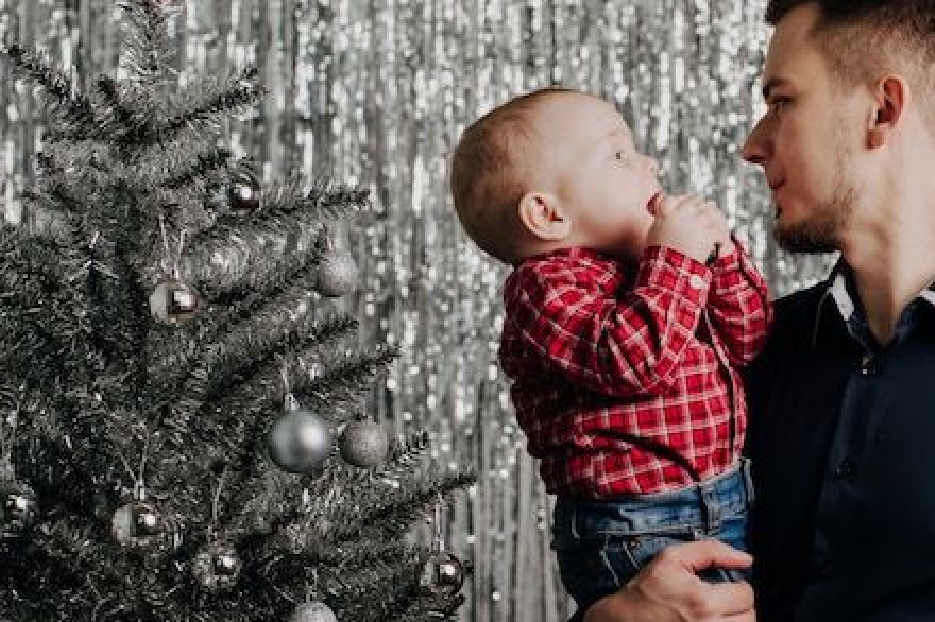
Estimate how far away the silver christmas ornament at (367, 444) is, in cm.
155.5
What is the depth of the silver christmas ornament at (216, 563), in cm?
138.0
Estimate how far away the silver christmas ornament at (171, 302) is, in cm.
135.7
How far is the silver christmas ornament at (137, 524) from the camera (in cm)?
132.1
